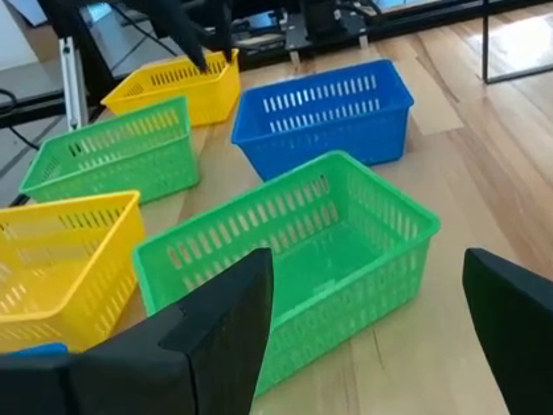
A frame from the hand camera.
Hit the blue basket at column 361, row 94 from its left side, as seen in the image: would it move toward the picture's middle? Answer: no
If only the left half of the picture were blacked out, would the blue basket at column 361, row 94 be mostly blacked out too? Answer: no
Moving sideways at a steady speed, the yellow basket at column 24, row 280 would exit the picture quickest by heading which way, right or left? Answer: left
